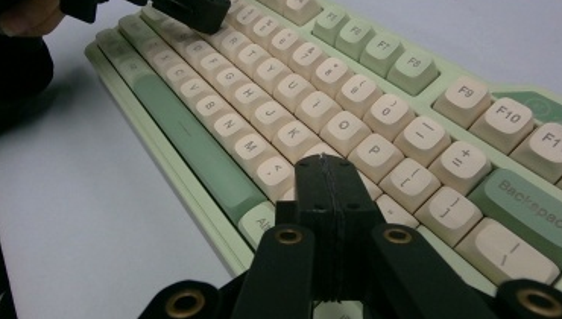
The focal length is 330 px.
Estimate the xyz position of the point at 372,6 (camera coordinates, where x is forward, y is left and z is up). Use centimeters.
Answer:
(24.4, -6.9, 11.4)

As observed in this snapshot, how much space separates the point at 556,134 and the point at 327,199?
0.10m

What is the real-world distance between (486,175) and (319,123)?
7.3 centimetres

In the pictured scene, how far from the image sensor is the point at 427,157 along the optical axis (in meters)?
0.13

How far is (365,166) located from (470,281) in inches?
2.24

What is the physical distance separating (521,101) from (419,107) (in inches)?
1.66

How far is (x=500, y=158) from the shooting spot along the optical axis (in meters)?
0.13

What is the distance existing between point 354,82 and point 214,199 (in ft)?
0.28

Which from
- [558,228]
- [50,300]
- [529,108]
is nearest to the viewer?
[558,228]

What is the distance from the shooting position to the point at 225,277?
0.15m

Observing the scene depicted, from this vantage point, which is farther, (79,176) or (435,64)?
(79,176)

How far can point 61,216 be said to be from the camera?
7.55 inches

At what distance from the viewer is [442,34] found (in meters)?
0.21

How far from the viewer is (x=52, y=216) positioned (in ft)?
0.63

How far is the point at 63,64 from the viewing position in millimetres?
278

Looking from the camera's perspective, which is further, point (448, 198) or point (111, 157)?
point (111, 157)

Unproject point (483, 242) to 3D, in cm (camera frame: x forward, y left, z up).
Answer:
(11.1, -7.0, -2.9)

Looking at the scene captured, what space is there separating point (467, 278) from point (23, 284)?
206mm

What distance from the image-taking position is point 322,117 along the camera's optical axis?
156 mm

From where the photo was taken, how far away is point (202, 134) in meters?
0.17

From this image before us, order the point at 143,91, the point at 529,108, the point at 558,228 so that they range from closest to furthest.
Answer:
1. the point at 558,228
2. the point at 529,108
3. the point at 143,91

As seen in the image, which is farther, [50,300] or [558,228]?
[50,300]

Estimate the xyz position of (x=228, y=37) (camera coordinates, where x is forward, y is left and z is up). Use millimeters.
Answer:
(205, 32, 75)
